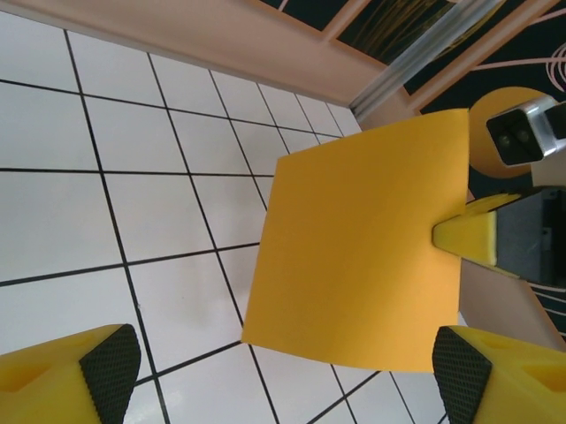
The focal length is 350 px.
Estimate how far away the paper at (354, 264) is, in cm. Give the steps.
Actual size ≈ 17.4 cm
Edges: (346, 365), (365, 131)
Apparent size = √((365 - 346)² + (365 - 131)²) = 235 px
Distance = focal length × actual size / apparent size = 350 × 17.4 / 235 = 25.9 cm
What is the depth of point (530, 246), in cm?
22.2
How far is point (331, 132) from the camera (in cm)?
70.7
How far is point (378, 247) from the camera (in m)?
0.249
